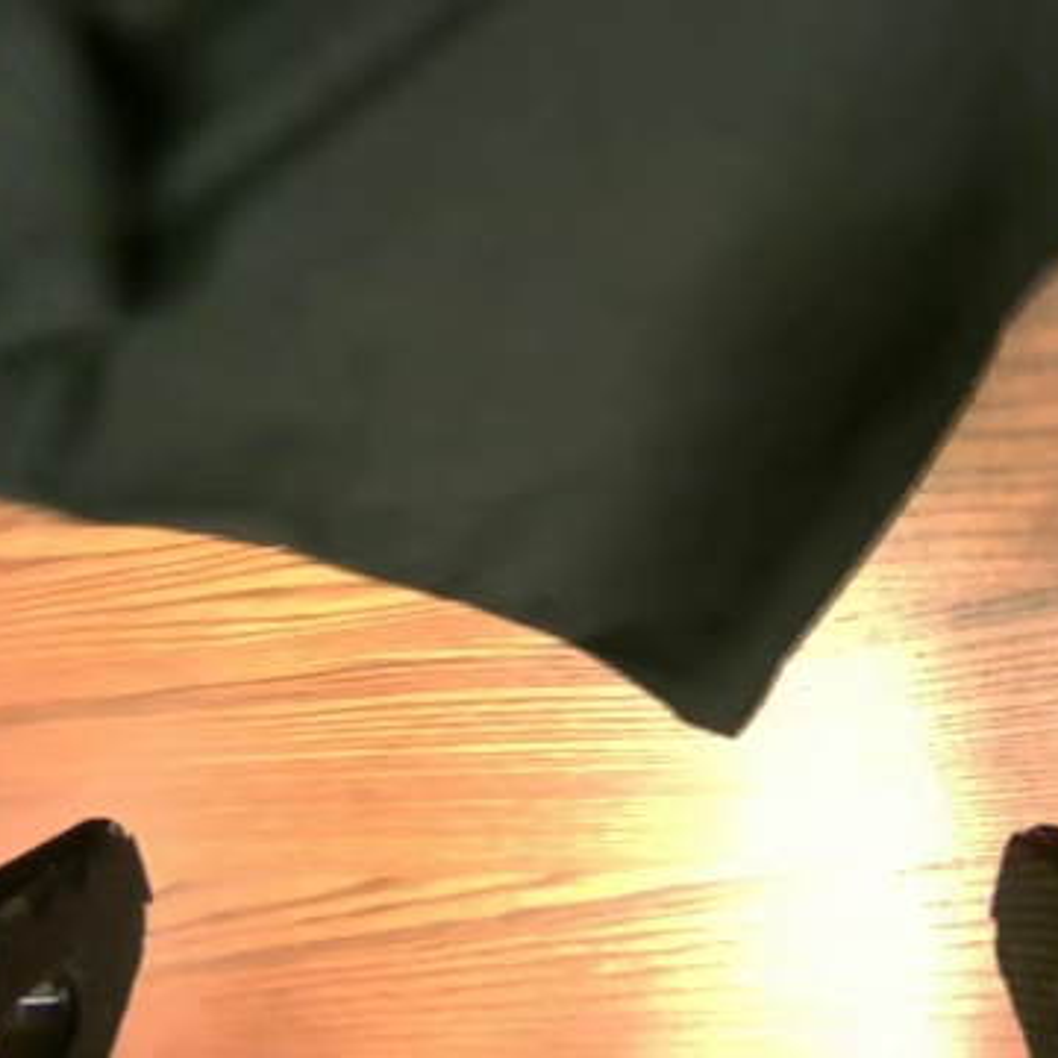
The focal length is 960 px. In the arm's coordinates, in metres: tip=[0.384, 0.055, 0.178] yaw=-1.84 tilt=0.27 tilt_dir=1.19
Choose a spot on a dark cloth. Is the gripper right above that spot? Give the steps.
Dark cloth: pixel (480, 295)
Where the gripper would land: (754, 398)
Error right in the image ≈ -0.079 m
Error up in the image ≈ 0.024 m
Image right, in the arm's axes = (cos(yaw), sin(yaw)) = (cos(-1.84), sin(-1.84)) = (-0.266, -0.964)
Image up, in the arm's axes = (-sin(yaw), cos(yaw)) = (0.964, -0.266)
Move = error right × image right + error up × image up = -0.079 × (-0.266, -0.964) + 0.024 × (0.964, -0.266) = (0.044, 0.070) m
New position = tip + move = (0.384, 0.055) + (0.044, 0.070) = (0.428, 0.125) m
Distance to move = √(0.044² + 0.070²) = 0.083 m
Lined up (within 0.02 m)? 0.083 ≥ 0.02, so no
